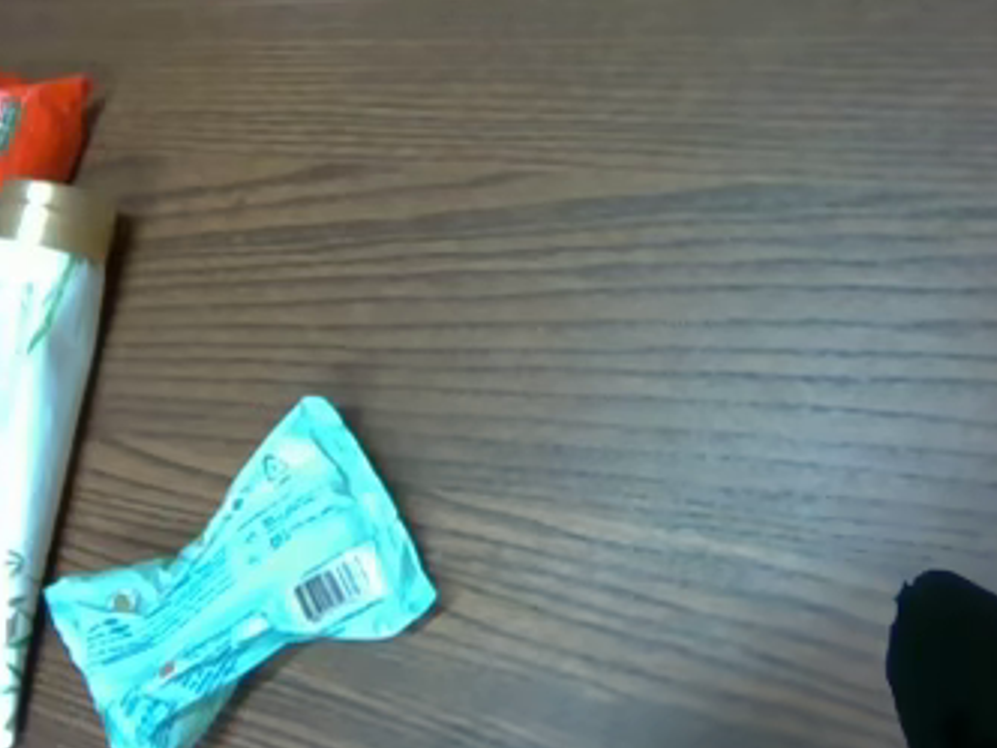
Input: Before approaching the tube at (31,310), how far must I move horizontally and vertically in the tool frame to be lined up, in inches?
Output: left 6.1 in, down 4.0 in
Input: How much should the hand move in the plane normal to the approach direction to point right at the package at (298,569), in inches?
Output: left 1.8 in, down 6.0 in
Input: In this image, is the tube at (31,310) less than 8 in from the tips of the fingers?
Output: no
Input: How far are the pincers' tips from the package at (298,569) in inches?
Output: 9.3 in
